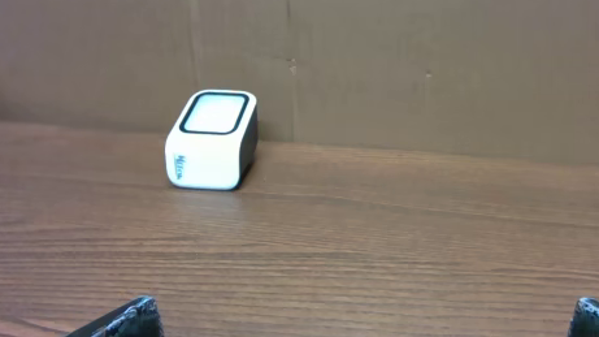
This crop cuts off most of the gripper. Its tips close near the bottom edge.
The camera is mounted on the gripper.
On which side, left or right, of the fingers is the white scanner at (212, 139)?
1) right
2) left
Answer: 2
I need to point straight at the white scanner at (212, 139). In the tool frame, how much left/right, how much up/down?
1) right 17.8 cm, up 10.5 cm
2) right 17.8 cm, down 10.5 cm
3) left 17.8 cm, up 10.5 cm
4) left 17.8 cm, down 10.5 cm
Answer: 4
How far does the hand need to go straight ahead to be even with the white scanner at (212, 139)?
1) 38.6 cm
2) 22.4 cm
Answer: 1
